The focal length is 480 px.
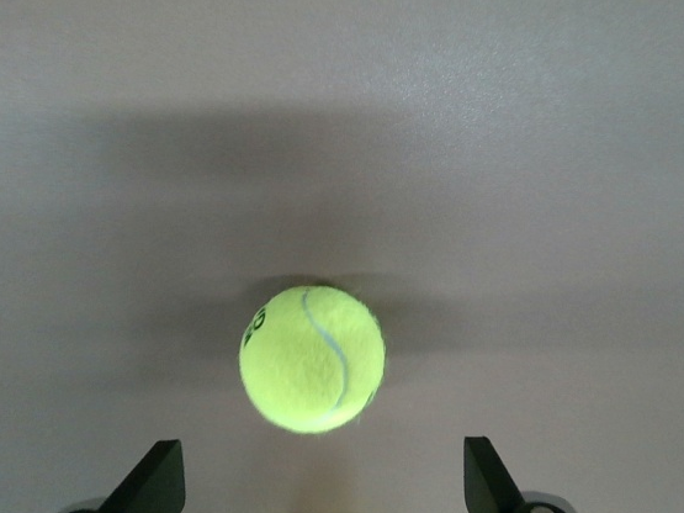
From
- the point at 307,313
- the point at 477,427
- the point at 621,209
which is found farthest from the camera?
the point at 477,427

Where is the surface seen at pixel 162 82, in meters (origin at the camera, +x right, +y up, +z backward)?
(-0.081, 0.079, -0.219)

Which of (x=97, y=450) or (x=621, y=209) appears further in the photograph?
(x=97, y=450)

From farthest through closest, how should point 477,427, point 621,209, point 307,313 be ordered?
point 477,427, point 621,209, point 307,313

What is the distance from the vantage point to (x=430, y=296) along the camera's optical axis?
24.3 cm

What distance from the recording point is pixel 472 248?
0.770ft

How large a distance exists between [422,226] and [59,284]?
188 mm

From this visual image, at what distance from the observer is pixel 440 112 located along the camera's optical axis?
218 millimetres

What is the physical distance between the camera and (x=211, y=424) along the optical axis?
0.270 m

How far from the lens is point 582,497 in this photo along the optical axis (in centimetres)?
27.4

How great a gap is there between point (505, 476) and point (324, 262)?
5.59 inches

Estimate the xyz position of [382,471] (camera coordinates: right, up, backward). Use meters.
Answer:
(0.024, -0.126, -0.275)

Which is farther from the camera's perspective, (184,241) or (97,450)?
(97,450)

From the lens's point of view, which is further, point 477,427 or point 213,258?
point 477,427

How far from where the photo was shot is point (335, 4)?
8.15 inches

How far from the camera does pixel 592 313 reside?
9.50 inches

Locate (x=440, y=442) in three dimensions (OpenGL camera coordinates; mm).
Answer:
(56, -106, -267)

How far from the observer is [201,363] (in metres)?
0.259

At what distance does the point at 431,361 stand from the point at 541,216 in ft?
0.306

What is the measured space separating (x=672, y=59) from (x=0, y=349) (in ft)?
1.190

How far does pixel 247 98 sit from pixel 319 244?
0.076 metres

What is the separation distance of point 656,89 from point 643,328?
0.388 ft

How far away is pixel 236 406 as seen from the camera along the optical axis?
0.266 meters
